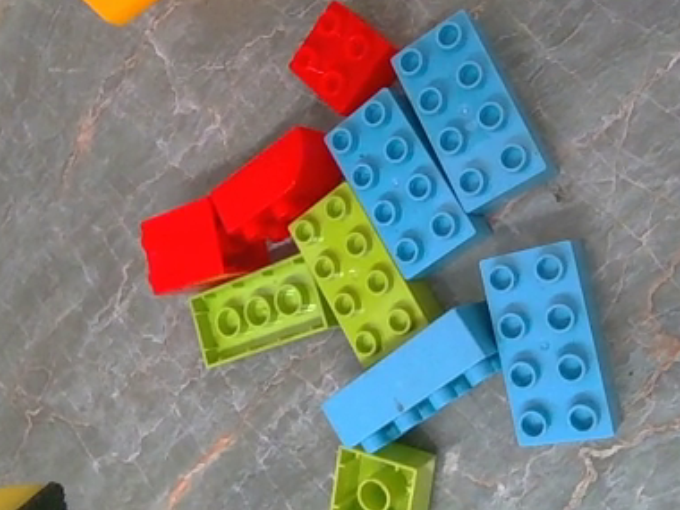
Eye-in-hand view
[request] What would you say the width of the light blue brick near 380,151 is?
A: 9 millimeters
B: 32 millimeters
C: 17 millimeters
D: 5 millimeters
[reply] B
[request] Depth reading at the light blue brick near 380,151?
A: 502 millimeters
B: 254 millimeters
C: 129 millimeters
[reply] B
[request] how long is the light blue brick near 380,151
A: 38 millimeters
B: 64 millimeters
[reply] B
